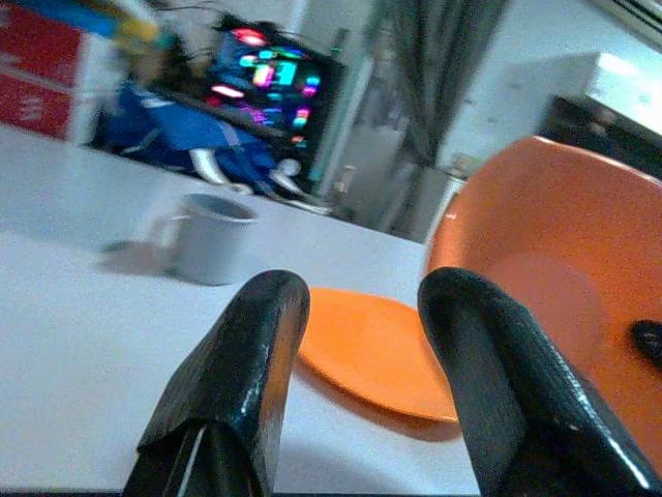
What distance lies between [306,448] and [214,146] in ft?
2.366

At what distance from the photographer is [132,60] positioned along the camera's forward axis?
0.986m

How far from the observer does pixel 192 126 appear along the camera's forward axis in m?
0.857

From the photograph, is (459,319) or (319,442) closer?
(459,319)

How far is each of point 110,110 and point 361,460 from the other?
2.749 ft

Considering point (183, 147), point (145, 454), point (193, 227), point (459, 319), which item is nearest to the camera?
point (145, 454)

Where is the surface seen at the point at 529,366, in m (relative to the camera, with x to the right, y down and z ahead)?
(0.029, 0.018, 0.063)

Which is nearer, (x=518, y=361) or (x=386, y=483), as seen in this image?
(x=518, y=361)

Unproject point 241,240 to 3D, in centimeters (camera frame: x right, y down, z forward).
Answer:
(-9.4, -0.7, 42.3)

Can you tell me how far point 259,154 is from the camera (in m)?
0.938

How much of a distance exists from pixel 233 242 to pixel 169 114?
554 millimetres

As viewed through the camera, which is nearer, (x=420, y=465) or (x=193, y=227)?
(x=420, y=465)

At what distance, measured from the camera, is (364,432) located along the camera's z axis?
12.20 inches

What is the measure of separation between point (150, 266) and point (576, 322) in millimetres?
371

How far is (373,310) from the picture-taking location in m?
0.494

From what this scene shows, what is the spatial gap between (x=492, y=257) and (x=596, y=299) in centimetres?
7.3

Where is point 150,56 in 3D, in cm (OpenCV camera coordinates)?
(-44.6, -46.3, 101.0)

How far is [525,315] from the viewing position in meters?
0.073

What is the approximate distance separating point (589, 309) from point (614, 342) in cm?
2.3

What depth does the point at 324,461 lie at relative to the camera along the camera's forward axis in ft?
0.889

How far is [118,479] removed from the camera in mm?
207

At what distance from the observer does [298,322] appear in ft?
0.309

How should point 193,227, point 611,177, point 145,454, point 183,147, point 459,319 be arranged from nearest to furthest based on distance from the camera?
point 145,454
point 459,319
point 611,177
point 193,227
point 183,147
